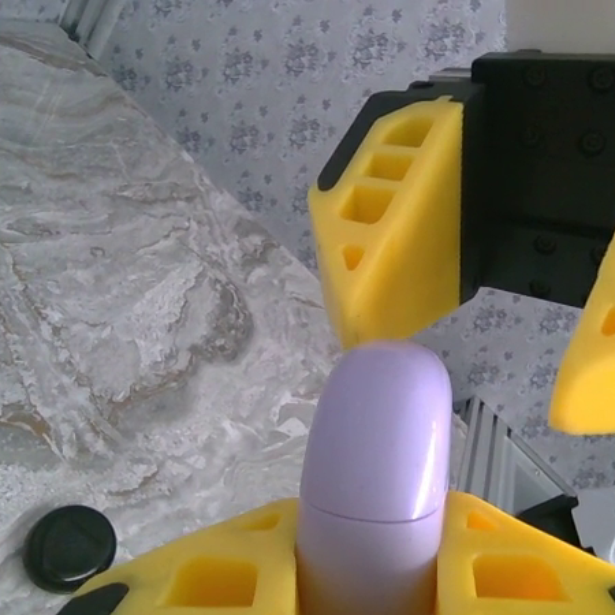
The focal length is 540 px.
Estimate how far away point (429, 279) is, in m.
0.133
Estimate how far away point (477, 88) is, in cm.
13.2
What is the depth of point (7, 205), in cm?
43.6
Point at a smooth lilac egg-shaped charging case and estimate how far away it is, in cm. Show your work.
Position in the image: (373, 485)
Opposite edges: (301, 491), (444, 502)
Apparent size = √((444 − 301)² + (502 − 491)²) = 143 px
Actual size ≈ 1.9 cm
Distance from the camera = focal length × actual size / apparent size = 540 × 1.9 / 143 = 7.2 cm
